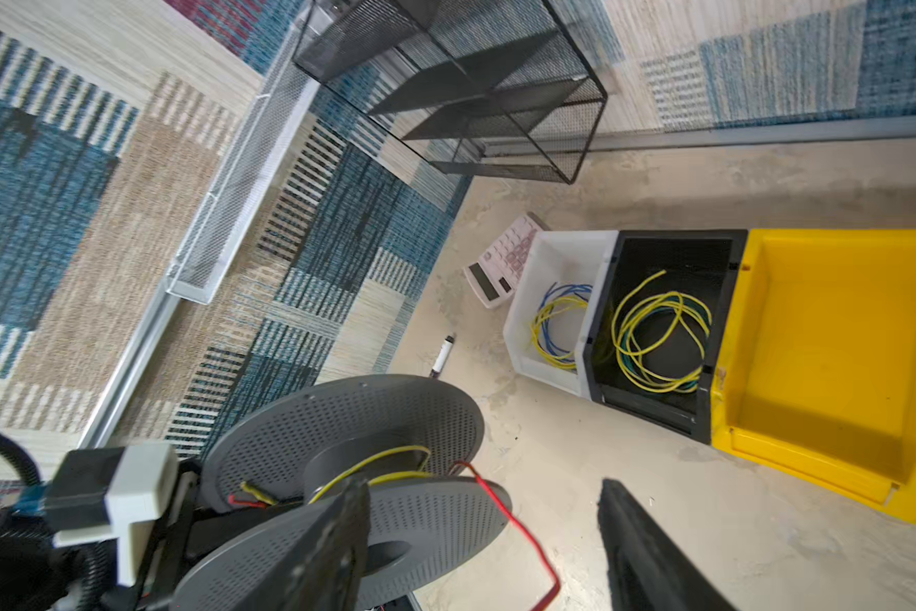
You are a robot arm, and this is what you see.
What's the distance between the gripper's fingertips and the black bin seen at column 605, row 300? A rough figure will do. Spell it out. Three hundred eighteen millimetres
